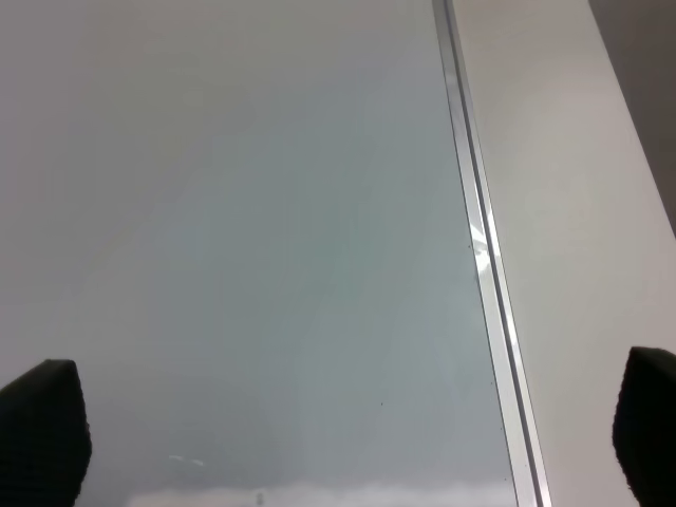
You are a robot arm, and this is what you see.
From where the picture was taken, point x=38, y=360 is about 14.1 in away.
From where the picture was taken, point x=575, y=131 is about 19.3 in away.
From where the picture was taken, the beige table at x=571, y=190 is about 17.9 in away.
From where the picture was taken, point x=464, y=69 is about 20.4 in away.
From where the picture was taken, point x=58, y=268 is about 15.5 in away.
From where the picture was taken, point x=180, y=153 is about 17.9 in away.
